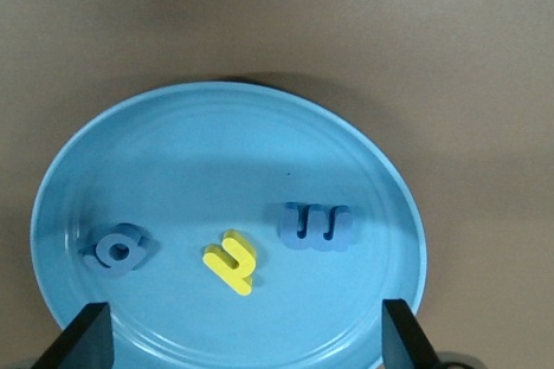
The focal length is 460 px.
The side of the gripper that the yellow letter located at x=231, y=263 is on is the left.
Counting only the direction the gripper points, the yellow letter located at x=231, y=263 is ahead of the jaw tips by 8.0 centimetres.
